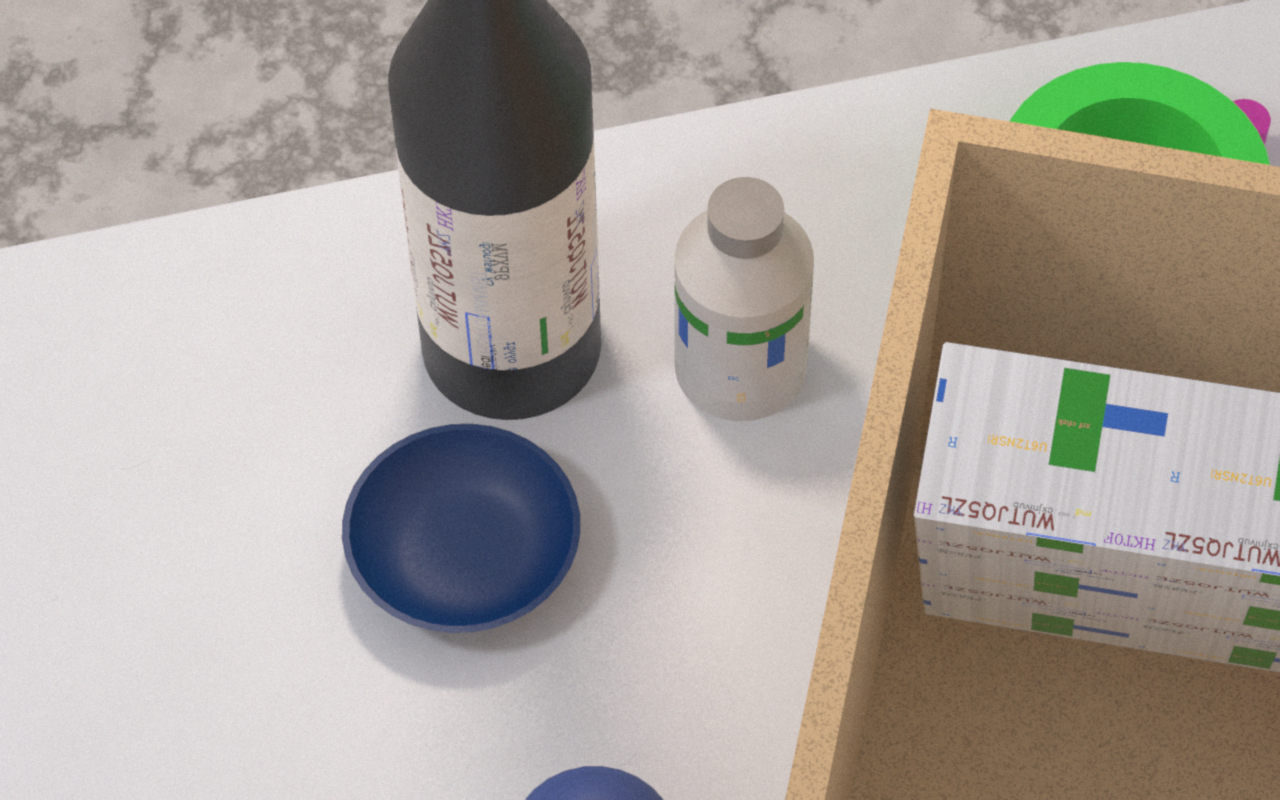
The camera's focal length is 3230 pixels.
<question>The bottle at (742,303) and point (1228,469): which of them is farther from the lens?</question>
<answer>The bottle at (742,303).</answer>
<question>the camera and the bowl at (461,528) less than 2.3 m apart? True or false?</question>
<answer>True.</answer>
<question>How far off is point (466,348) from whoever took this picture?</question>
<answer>1.30 m.</answer>
